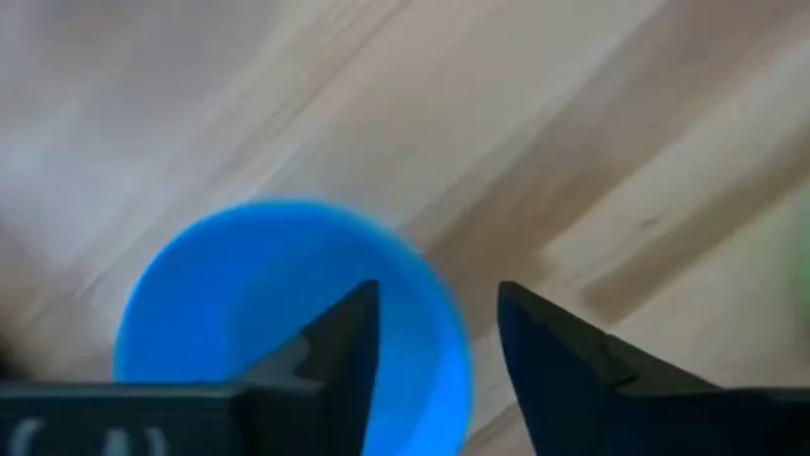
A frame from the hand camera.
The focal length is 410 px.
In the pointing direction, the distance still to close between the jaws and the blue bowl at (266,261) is 6cm.
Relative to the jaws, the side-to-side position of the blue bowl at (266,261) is 7cm to the left.
